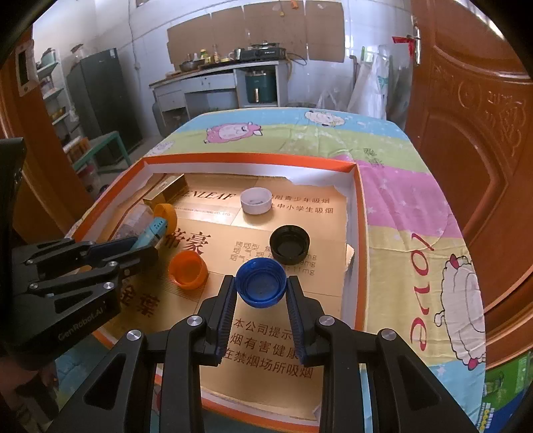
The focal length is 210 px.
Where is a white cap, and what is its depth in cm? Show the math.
Pixel: (256, 200)
Opposite edges: (240, 201), (271, 201)
Apparent size = 271 − 240 = 31 px
Actual size ≈ 3.0 cm
Distance = focal length × actual size ÷ apparent size = 210 × 3.0 ÷ 31 = 20.3 cm
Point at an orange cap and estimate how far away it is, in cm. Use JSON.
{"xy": [187, 268], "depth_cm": 15.4}
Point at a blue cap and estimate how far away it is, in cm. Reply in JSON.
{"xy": [262, 278], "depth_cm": 12.3}
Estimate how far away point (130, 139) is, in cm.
210.4
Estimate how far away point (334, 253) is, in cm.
15.6
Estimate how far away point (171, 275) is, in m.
0.147
